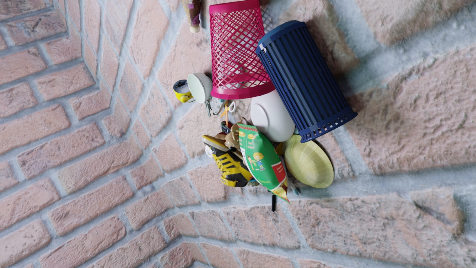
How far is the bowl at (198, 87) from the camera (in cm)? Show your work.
Opposite edges: (200, 72), (200, 103)
Physical span parallel to the image plane ≈ 11.4 cm
Apparent span = 103 − 72 = 31 px
Focal length ≈ 340 px
Depth = focal length × physical span / apparent span = 340 × 11.4 / 31 = 125.0 cm
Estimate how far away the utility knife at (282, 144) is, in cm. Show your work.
Opposite edges: (297, 128), (277, 152)
Physical span parallel to the image plane ≈ 9.4 cm
Apparent span = √((297 − 277)² + (152 − 128)²) = 31 px
Depth = focal length × physical span / apparent span = 340 × 9.4 / 31 = 103.1 cm
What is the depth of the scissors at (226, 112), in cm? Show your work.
Opposite edges: (235, 101), (226, 125)
Physical span parallel to the image plane ≈ 9.0 cm
Apparent span = √((235 − 226)² + (125 − 101)²) = 26 px
Depth = focal length × physical span / apparent span = 340 × 9.0 / 26 = 117.7 cm
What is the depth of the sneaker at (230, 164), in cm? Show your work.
Opposite edges: (210, 135), (242, 187)
Physical span parallel to the image plane ≈ 22.0 cm
Apparent span = √((242 − 210)² + (187 − 135)²) = 61 px
Depth = focal length × physical span / apparent span = 340 × 22.0 / 61 = 122.6 cm
